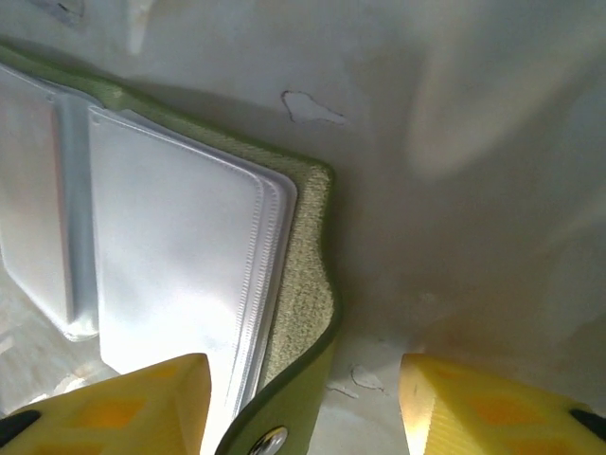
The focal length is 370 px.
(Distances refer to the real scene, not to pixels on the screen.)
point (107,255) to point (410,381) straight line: 10.0 cm
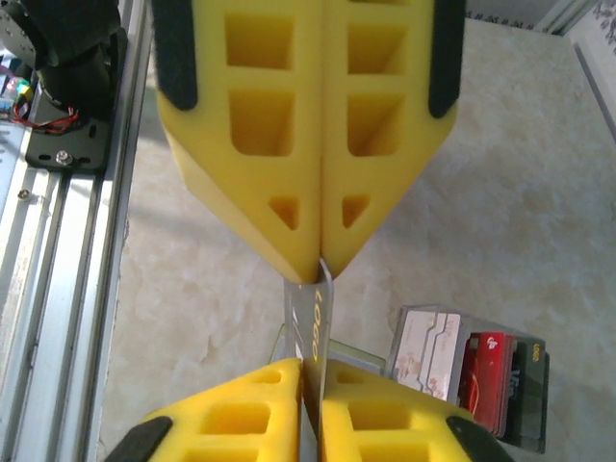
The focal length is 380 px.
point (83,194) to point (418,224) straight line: 36.1 cm
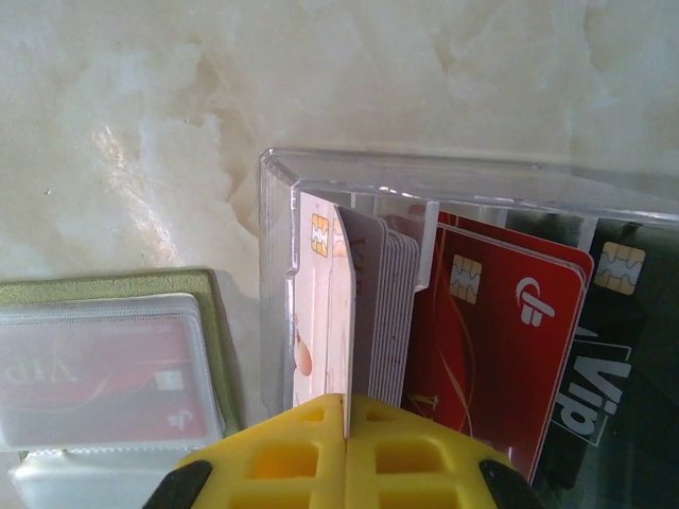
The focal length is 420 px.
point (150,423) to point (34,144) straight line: 11.3 cm
